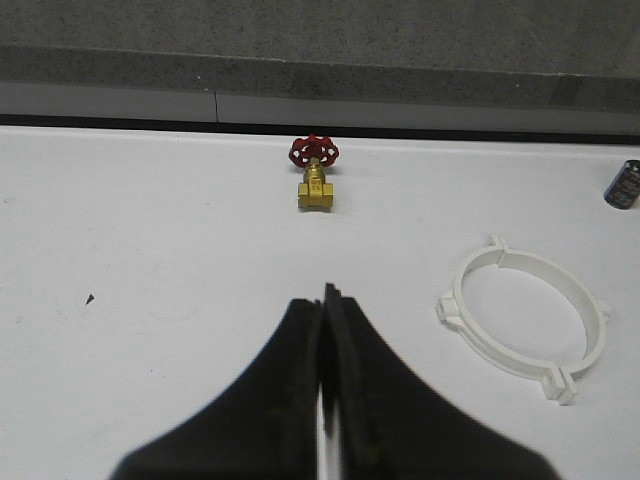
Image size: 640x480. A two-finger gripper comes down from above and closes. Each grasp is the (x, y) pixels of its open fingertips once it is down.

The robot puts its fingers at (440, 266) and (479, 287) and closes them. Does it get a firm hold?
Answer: Yes

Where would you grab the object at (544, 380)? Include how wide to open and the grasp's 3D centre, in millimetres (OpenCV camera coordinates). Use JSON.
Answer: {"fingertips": [[572, 344], [608, 368]], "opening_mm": 30, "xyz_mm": [215, 111, 395]}

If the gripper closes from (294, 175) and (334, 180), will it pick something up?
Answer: Yes

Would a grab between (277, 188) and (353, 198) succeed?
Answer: Yes

